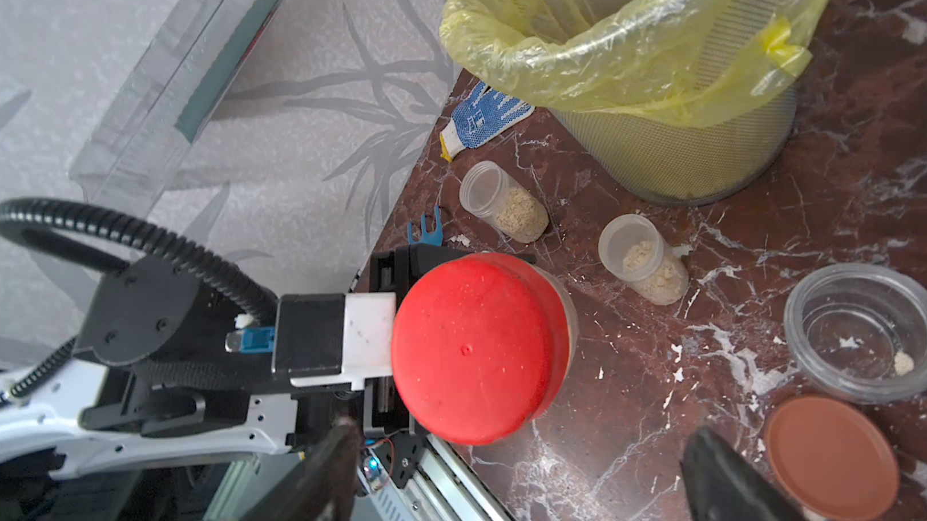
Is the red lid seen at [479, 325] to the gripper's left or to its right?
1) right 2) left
2) left
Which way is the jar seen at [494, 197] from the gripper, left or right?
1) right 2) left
2) left
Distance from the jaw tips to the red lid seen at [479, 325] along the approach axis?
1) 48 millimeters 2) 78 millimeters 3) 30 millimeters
1) 48 millimeters
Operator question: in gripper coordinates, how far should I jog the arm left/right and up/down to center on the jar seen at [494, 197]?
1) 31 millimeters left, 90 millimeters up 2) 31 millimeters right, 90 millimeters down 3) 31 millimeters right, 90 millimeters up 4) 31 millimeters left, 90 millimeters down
4) 31 millimeters left, 90 millimeters down
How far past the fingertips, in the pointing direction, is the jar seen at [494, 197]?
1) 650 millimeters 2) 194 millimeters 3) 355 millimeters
3) 355 millimeters
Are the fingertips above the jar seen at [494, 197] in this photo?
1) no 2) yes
1) no
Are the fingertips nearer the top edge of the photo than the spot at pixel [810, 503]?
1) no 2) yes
2) yes
